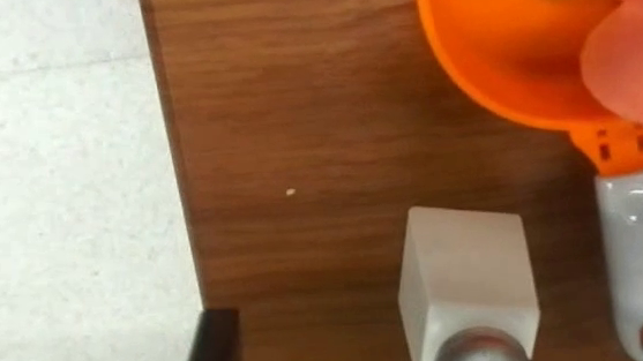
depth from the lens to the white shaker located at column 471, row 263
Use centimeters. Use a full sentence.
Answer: The white shaker located at column 471, row 263 is at a depth of 24.0 centimeters.
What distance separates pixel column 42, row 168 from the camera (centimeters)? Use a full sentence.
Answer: Relative to the camera, pixel column 42, row 168 sits at a depth of 108.5 centimeters.
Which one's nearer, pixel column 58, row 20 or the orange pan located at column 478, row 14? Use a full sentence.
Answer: Of the two, pixel column 58, row 20 and the orange pan located at column 478, row 14, the one nearest the camera is the orange pan located at column 478, row 14.
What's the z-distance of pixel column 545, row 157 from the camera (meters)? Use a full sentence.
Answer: In this image, the depth of pixel column 545, row 157 is roughly 0.265 meters.
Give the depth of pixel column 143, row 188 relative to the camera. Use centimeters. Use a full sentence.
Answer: Measured from the camera, pixel column 143, row 188 is 108.5 centimeters away.
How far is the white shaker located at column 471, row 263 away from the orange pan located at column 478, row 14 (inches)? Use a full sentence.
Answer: A straight line from the white shaker located at column 471, row 263 to the orange pan located at column 478, row 14 would be 2.7 inches long.
